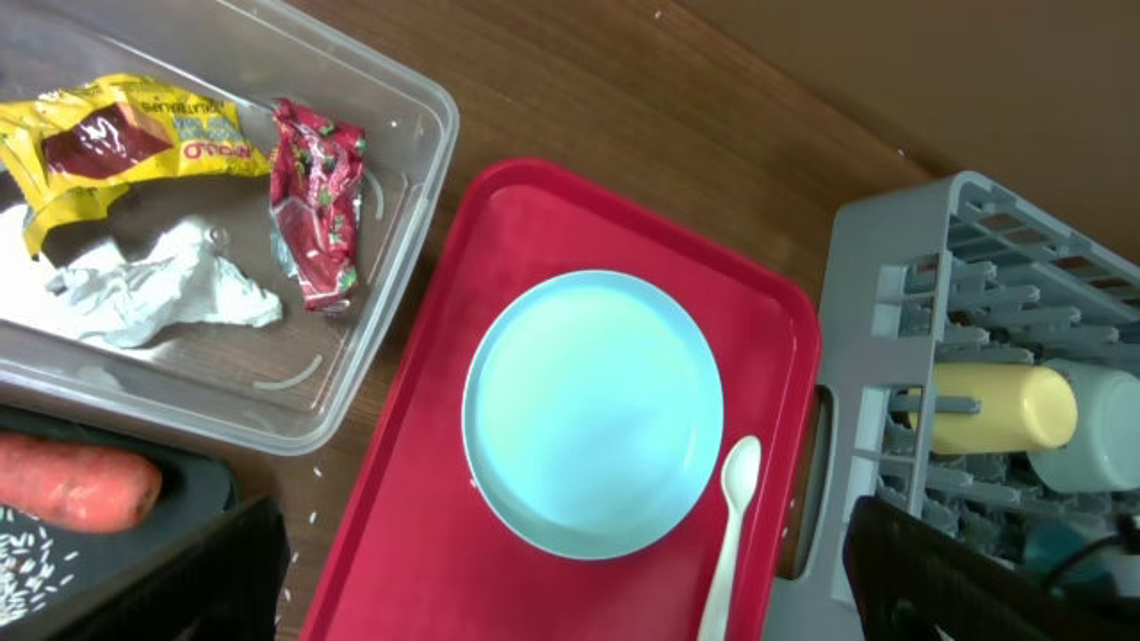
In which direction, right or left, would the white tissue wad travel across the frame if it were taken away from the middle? Left.
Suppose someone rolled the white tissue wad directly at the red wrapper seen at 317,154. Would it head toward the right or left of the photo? Right.
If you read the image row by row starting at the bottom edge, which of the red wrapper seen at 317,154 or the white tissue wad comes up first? The white tissue wad.
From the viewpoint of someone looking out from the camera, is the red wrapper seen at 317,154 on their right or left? Left.
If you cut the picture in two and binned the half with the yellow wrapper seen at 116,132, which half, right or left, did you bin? Left.
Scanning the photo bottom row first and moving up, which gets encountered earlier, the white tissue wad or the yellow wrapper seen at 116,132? The white tissue wad.
